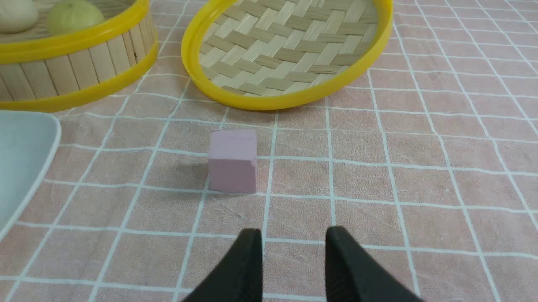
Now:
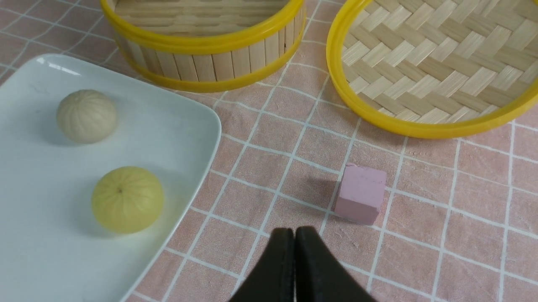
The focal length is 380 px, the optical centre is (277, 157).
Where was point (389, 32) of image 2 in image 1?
[242, 36]
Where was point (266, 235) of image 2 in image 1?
[131, 231]
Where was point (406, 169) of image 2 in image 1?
[281, 137]
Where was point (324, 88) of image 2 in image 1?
[187, 89]
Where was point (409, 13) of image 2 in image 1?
[256, 18]
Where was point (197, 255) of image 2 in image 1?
[36, 274]
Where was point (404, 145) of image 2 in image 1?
[276, 120]
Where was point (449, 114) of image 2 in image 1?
[309, 82]
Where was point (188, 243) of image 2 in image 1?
[23, 263]
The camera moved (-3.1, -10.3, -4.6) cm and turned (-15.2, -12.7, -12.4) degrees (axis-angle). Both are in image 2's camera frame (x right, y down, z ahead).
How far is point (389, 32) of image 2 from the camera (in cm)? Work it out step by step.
Match in image 1: (242, 36)
Lens distortion: small
Without the rotation = (242, 36) rotated by (15.2, 12.7, 12.4) degrees = (371, -86)
Parallax in y = -86 - 32 = -118 px
Pixels from centre = -86 - 157 = -243 px
Depth = (focal length · move down - pixels from centre · move ahead) / parallax = (380 · (-10.3) - (-243) · (-4.6)) / (-118) = (-3914 - 1117.8) / (-118) = -5031.8 / (-118) = 42.6 cm
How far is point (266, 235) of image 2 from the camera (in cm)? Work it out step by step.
Match in image 1: (131, 231)
Lens distortion: small
Without the rotation = (131, 231) rotated by (15.2, 12.7, 12.4) degrees = (221, 106)
Parallax in y = 106 - 235 = -129 px
Pixels from centre = 106 - 157 = -51 px
Depth = (focal length · move down - pixels from centre · move ahead) / parallax = (380 · (-10.3) - (-51) · (-4.6)) / (-129) = (-3914 - 234.6) / (-129) = -4148.6 / (-129) = 32.2 cm
